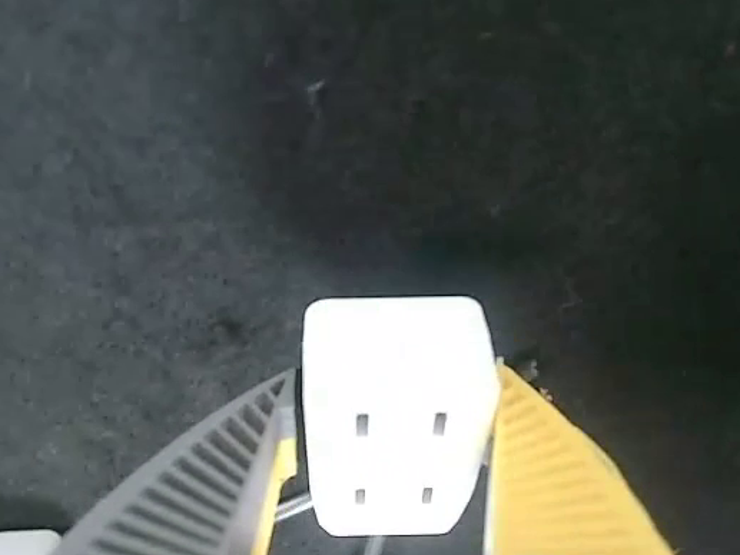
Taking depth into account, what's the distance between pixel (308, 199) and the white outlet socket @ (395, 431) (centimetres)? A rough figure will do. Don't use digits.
five centimetres
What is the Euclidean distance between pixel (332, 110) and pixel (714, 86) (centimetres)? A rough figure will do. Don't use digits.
seven centimetres
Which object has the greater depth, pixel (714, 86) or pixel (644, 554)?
pixel (714, 86)
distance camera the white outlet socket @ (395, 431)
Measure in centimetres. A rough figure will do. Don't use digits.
eleven centimetres
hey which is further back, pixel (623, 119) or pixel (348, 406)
pixel (623, 119)
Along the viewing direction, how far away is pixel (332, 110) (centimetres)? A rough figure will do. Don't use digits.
twelve centimetres
